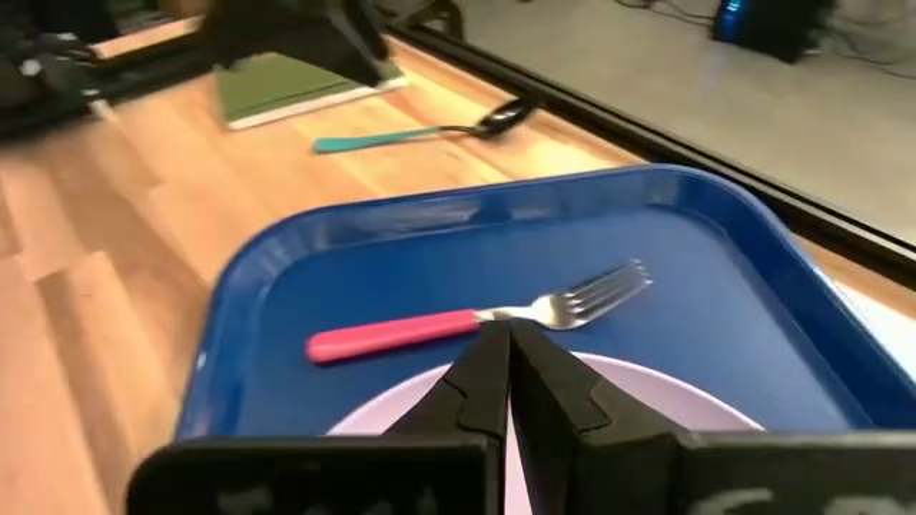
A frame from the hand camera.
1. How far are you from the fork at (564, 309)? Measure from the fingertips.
About 176 millimeters from the fork at (564, 309).
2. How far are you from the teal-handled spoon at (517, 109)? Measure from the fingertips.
About 344 millimeters from the teal-handled spoon at (517, 109).
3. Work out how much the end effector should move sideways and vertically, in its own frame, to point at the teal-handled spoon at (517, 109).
It's 33 millimeters to the right and 34 millimeters up in the gripper's frame.
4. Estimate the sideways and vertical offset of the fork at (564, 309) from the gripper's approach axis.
To line the gripper up with the fork at (564, 309) in its own frame, it should move 47 millimeters to the right and 71 millimeters down.
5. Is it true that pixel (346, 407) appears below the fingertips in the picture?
Yes.
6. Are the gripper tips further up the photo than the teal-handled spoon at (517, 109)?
No.
